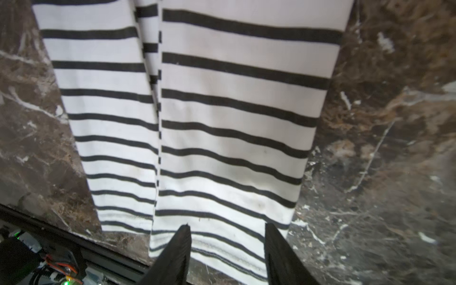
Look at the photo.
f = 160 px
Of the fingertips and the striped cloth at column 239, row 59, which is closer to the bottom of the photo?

The fingertips are closer to the bottom edge than the striped cloth at column 239, row 59.

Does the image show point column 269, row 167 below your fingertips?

No.

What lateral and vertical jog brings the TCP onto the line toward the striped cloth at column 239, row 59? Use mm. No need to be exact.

Getting the TCP in line with the striped cloth at column 239, row 59 takes 6 mm right and 86 mm up.

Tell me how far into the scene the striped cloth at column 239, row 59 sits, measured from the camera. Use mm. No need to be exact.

The distance between the lens and the striped cloth at column 239, row 59 is 93 mm.

